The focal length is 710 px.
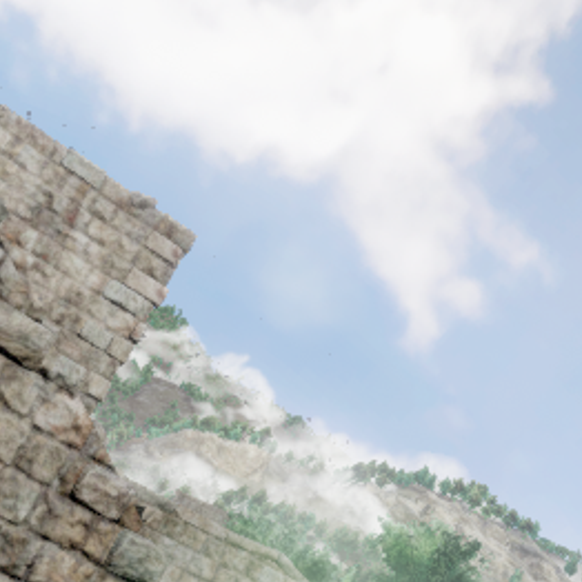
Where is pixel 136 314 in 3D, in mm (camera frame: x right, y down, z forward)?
(-2812, 503, 13104)

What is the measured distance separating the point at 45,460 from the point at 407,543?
44681 mm

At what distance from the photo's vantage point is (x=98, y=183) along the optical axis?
528 inches

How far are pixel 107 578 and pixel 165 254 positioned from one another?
7145mm

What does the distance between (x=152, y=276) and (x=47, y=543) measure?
22.3 ft

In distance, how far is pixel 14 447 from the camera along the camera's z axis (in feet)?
24.0

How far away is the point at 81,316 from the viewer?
1270 centimetres

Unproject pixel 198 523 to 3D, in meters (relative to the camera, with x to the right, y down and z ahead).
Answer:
(-1.83, 4.68, 13.79)

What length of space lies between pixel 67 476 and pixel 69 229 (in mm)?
6409

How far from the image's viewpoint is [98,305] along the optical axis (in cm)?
1289

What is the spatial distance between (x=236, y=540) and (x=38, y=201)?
7517mm

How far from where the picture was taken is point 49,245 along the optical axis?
41.9ft

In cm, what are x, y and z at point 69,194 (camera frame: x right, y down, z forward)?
(-396, -165, 1316)

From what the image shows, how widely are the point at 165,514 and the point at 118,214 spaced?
19.0 feet

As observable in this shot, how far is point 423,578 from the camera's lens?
4784 centimetres

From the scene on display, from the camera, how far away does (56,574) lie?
24.0ft

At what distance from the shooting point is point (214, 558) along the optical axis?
1380 centimetres

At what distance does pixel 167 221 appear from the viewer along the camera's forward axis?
13.9 meters
